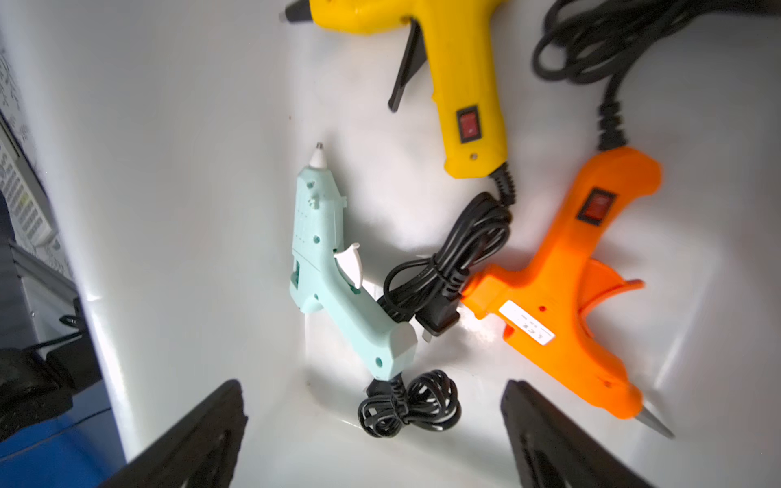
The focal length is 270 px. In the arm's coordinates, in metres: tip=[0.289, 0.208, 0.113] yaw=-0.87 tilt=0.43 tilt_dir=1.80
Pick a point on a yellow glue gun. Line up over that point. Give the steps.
Yellow glue gun: pixel (451, 22)
Spot straight below the gripper: (429, 296)
Error right in the image: about 0.004 m
Error up in the image: about 0.130 m
Image right, in the arm's axes = (cos(yaw), sin(yaw)) = (cos(-0.87), sin(-0.87)) = (0.645, -0.764)
Image up, in the arm's axes = (-sin(yaw), cos(yaw)) = (0.764, 0.645)
Move = error right * image right + error up * image up = 0.004 * (0.645, -0.764) + 0.130 * (0.764, 0.645) = (0.102, 0.081) m
Goal = tip + move = (0.289, 0.208) + (0.102, 0.081) = (0.391, 0.289) m
Distance to move = sqrt(0.102^2 + 0.081^2) = 0.130 m
Lined up before moving (within 0.02 m)? 0.130 >= 0.02, so no
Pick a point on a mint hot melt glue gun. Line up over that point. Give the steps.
Mint hot melt glue gun: pixel (326, 280)
Spot straight below the gripper: (429, 296)
Error right in the image: about -0.065 m
Error up in the image: about 0.002 m
Image right, in the arm's axes = (cos(yaw), sin(yaw)) = (cos(-0.87), sin(-0.87)) = (0.645, -0.764)
Image up, in the arm's axes = (-sin(yaw), cos(yaw)) = (0.764, 0.645)
Move = error right * image right + error up * image up = -0.065 * (0.645, -0.764) + 0.002 * (0.764, 0.645) = (-0.040, 0.051) m
Goal = tip + move = (0.289, 0.208) + (-0.040, 0.051) = (0.249, 0.259) m
Distance to move = sqrt((-0.040)^2 + 0.051^2) = 0.065 m
Lined up before moving (within 0.02 m)? 0.065 >= 0.02, so no
